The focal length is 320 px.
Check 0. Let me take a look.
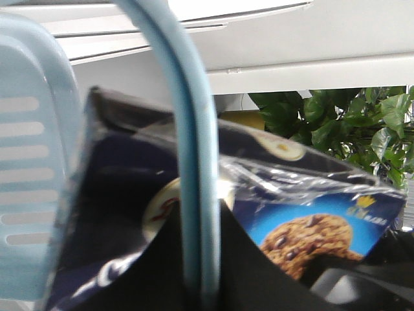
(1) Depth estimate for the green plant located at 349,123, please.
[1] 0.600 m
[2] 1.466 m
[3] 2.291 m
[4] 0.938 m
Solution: [2]
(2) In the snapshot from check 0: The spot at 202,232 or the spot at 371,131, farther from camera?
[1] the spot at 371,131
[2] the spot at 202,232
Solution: [1]
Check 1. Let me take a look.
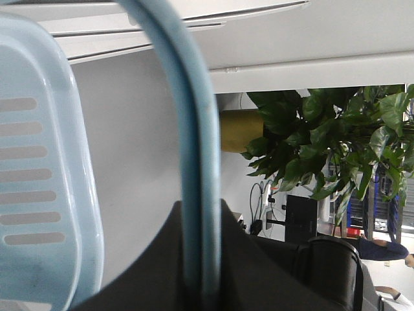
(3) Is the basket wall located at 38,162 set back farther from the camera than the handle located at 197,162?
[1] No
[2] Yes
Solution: [2]
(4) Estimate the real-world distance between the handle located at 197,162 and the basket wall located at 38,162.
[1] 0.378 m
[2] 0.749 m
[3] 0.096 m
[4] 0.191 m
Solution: [4]
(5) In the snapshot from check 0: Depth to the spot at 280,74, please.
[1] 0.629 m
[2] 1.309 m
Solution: [2]
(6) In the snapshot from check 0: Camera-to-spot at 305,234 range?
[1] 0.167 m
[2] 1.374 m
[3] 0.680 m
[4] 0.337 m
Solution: [1]
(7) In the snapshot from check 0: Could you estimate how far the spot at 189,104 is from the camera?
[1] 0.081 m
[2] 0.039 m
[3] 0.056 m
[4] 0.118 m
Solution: [1]
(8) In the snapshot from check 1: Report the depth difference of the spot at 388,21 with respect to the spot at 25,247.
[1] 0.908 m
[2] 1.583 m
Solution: [1]
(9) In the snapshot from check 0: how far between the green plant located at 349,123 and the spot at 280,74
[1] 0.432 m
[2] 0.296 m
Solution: [1]
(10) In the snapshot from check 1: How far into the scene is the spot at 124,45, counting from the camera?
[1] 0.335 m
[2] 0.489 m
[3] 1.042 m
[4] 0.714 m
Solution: [3]
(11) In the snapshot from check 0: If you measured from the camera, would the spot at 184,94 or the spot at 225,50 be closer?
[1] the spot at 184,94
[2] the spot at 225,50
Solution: [1]
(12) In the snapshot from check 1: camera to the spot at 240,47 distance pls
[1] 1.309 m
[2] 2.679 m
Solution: [1]
